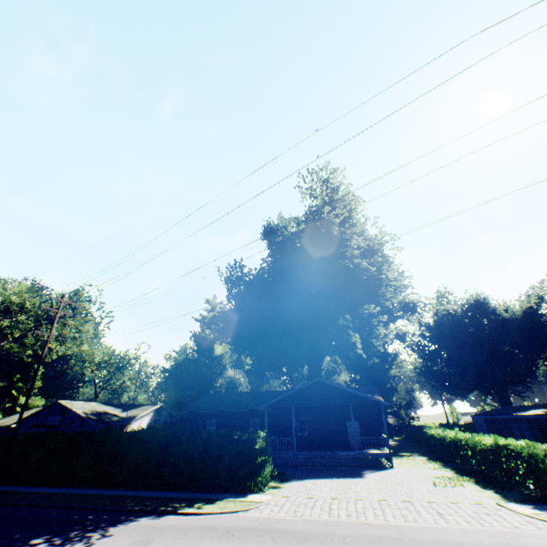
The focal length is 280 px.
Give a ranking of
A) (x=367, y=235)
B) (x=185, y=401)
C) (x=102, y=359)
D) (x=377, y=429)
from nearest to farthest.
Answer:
(x=377, y=429) → (x=367, y=235) → (x=185, y=401) → (x=102, y=359)

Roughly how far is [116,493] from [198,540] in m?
8.84

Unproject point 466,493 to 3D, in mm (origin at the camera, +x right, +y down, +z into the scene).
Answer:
(9627, 11013, 13675)

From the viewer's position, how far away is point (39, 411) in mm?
30221

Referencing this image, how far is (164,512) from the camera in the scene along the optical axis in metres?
11.8

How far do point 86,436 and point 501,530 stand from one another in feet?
71.9

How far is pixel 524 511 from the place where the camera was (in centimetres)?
1074

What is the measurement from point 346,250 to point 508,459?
1931 centimetres

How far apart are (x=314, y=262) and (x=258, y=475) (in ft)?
68.2

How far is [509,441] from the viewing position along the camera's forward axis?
1432cm

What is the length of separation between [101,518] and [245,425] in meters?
19.4

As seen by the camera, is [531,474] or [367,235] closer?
[531,474]

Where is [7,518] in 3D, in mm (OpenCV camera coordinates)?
(-11151, 10312, 11575)

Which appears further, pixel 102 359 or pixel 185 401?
pixel 102 359

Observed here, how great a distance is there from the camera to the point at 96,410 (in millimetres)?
31744

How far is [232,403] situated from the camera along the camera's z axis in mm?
31278

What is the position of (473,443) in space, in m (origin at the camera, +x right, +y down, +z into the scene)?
(13.58, 11.54, 18.64)

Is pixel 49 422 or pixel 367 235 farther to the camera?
pixel 367 235

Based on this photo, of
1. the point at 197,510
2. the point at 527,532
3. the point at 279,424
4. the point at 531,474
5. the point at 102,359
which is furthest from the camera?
the point at 102,359

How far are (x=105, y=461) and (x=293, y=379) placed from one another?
28.9m

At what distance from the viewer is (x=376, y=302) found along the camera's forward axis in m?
36.9

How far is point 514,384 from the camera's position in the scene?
154ft

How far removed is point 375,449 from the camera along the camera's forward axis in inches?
924
